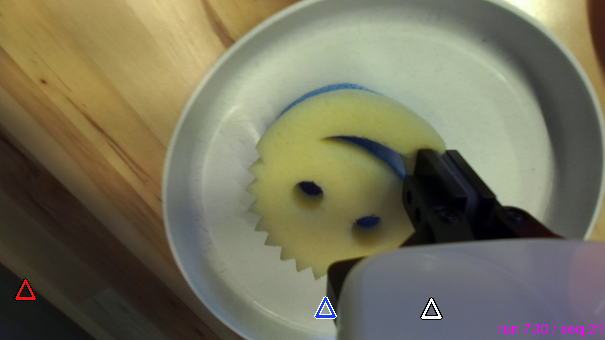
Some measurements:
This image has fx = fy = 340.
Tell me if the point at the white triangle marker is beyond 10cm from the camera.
No.
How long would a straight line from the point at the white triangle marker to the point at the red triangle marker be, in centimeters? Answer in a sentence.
The distance of the point at the white triangle marker from the point at the red triangle marker is about 35cm.
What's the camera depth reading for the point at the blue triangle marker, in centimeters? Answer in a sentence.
From the lens, the point at the blue triangle marker is about 25cm away.
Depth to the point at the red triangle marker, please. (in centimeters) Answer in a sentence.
The scene depth at the point at the red triangle marker is 28cm.
